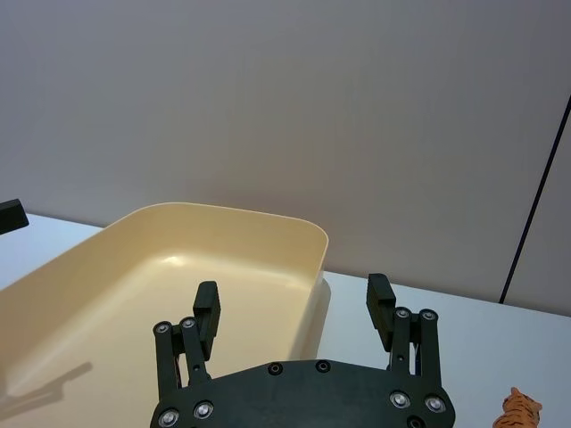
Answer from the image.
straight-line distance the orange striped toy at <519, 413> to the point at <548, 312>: 249 mm.
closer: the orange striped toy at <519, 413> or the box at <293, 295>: The orange striped toy.
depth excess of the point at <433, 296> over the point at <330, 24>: 71 mm.
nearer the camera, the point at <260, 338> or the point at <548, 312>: The point at <260, 338>.
